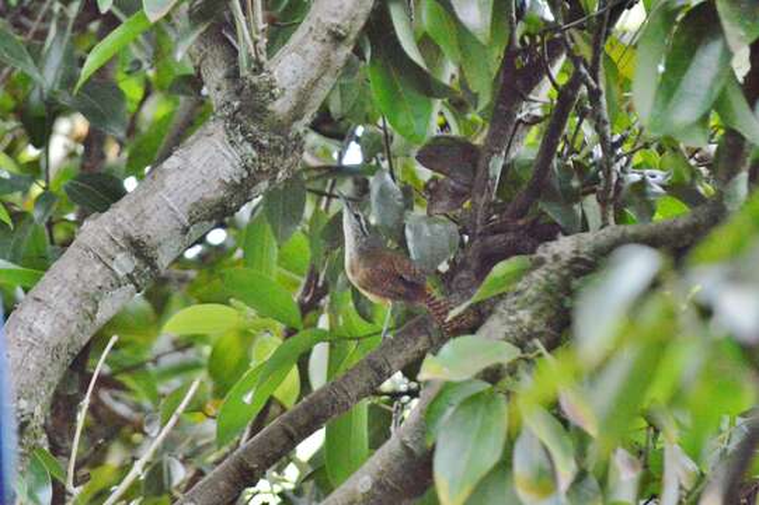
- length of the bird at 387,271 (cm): 14
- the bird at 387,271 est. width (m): 0.05
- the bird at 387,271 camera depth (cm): 159
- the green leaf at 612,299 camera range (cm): 108
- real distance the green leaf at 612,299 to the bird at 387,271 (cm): 53
